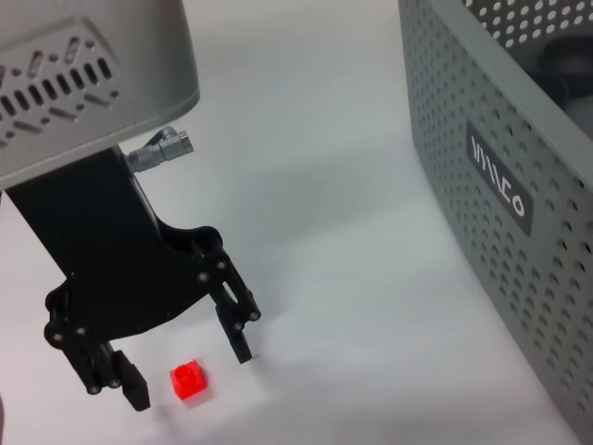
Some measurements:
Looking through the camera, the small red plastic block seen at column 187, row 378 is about 12 inches away.
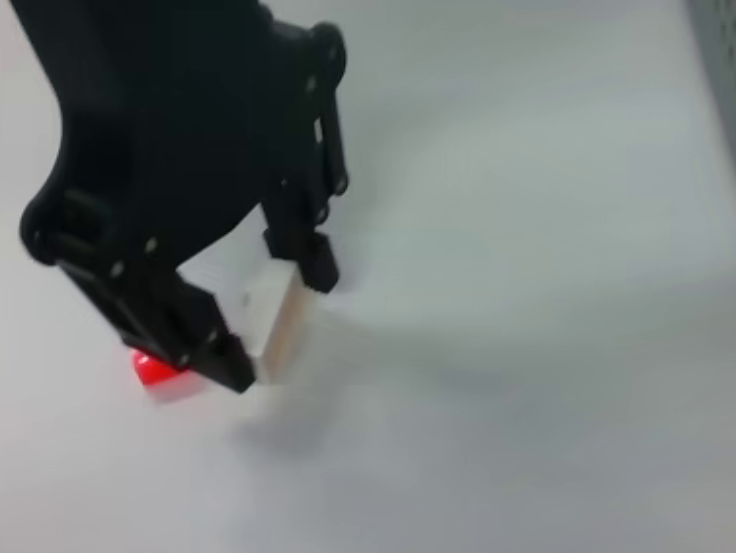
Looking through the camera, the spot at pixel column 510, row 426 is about 12 inches away.
